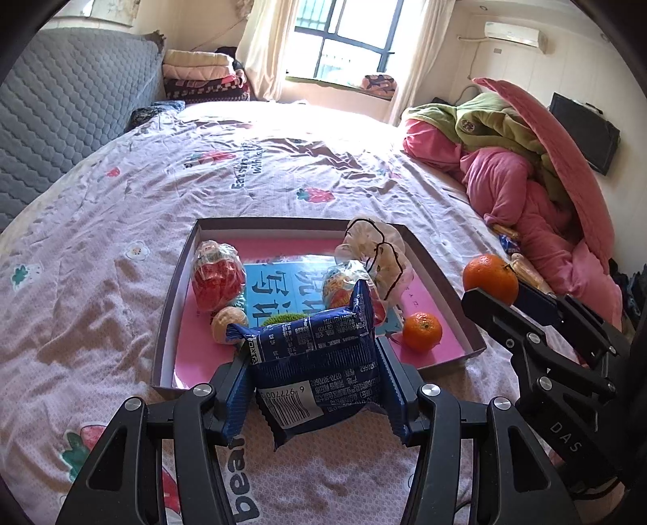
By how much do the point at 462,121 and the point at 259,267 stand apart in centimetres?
90.4

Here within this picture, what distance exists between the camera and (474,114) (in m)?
0.612

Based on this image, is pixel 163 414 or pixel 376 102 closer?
pixel 163 414

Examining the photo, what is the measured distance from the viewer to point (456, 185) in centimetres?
74.4

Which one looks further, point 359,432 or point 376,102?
point 376,102

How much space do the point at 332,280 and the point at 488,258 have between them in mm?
138

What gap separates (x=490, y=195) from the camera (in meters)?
0.573

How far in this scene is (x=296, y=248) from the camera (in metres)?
0.325

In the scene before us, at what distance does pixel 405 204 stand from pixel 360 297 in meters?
0.457

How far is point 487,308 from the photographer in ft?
0.372

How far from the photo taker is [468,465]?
0.151 metres

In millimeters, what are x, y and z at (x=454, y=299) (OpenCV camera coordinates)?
(160, 26, 266)

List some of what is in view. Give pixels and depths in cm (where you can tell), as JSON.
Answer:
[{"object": "bed", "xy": [101, 263]}, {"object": "tray", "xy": [441, 279], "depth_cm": 29.1}, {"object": "blue snack packet", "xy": [318, 364], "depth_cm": 9.6}]

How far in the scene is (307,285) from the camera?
0.918ft

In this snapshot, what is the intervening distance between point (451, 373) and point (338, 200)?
13.91 inches

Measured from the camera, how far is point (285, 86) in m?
2.070

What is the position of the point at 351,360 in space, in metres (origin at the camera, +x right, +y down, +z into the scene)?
(0.013, 0.034, 0.096)

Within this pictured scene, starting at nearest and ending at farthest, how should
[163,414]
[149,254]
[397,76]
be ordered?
[163,414]
[149,254]
[397,76]
